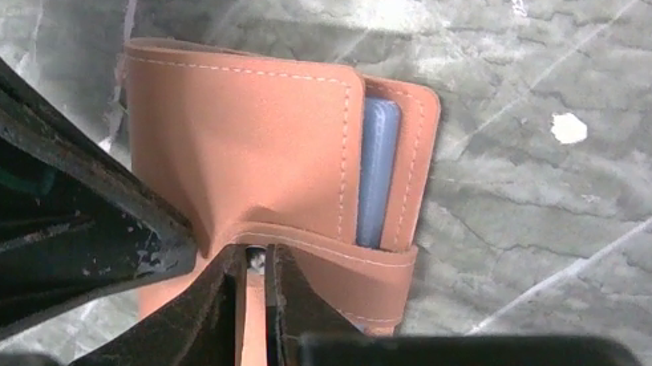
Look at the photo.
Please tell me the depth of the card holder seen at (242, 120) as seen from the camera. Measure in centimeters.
14.6 centimeters
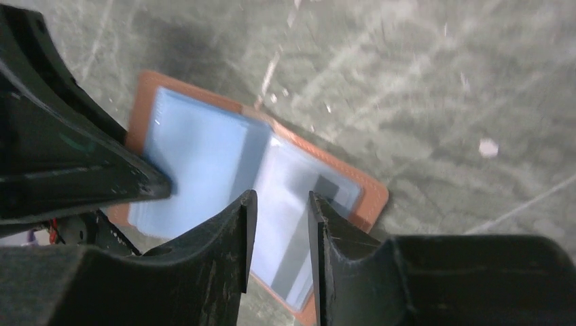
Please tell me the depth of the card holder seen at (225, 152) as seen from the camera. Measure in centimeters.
17.1 centimeters
